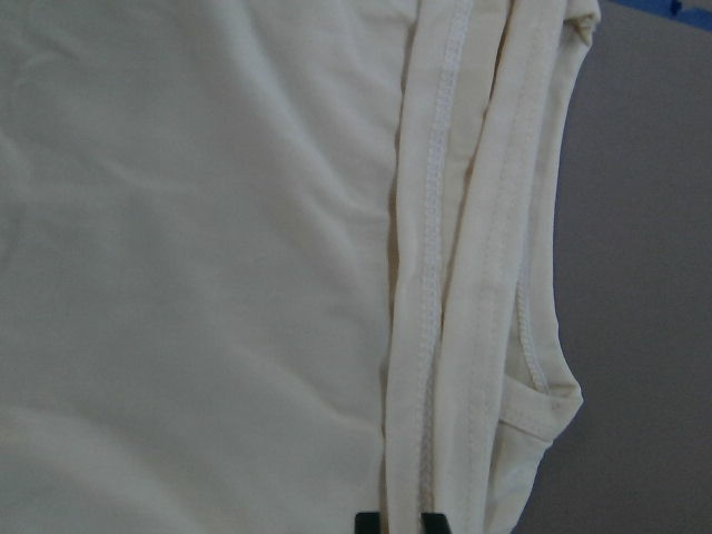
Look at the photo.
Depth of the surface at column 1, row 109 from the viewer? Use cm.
roughly 17.8 centimetres
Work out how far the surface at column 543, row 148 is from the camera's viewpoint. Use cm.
roughly 21.5 centimetres
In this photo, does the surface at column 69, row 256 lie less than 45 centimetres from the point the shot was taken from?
yes
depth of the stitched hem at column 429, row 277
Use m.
roughly 0.197 metres
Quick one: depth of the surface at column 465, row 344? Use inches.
roughly 7.7 inches
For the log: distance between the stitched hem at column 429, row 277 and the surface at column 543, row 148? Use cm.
roughly 7.5 centimetres
